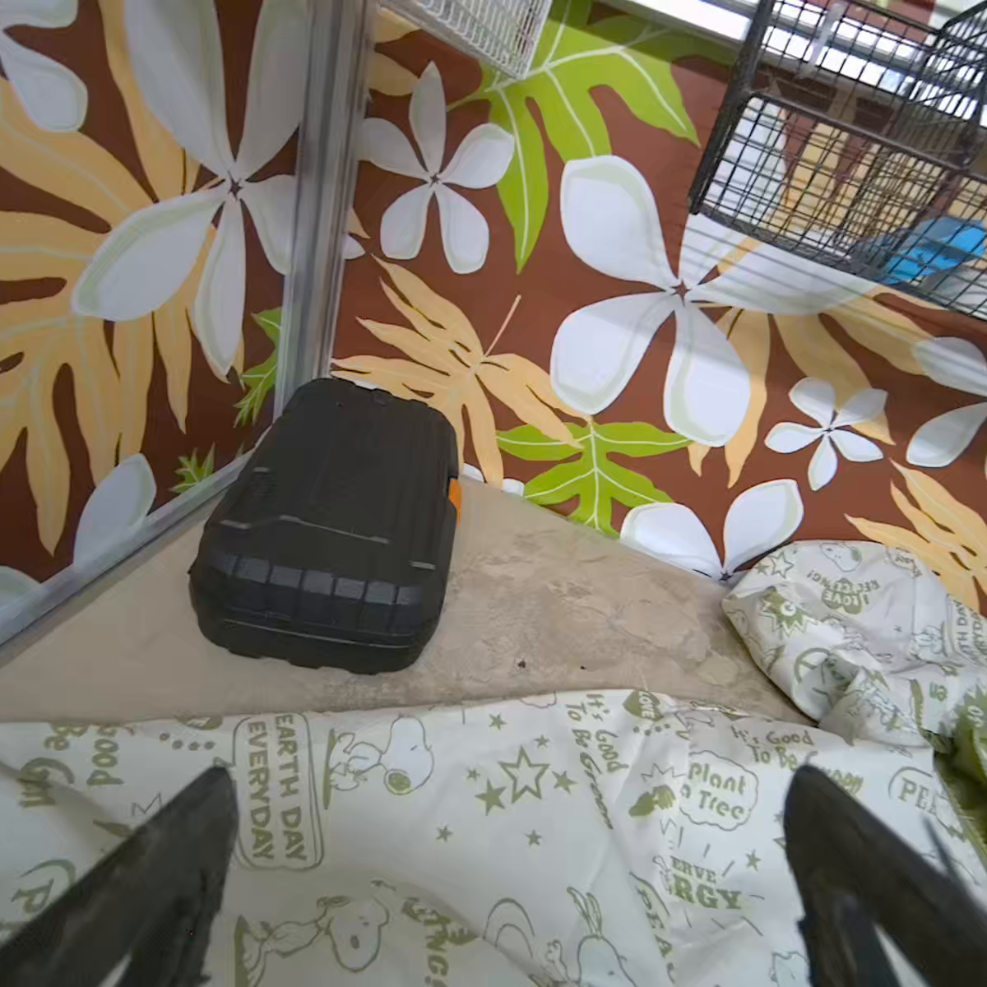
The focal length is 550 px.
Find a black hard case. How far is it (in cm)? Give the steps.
Pixel: (319, 573)
Edge pixels: (219, 504), (451, 546)
Size in the image = √((451 - 219)² + (546 - 504)²) = 236 px
True size ≈ 13.6 cm
Depth = focal length × true size / size in the image = 550 × 13.6 / 236 = 31.7 cm
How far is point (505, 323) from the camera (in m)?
0.52
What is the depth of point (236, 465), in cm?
53.5
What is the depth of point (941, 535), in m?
0.51
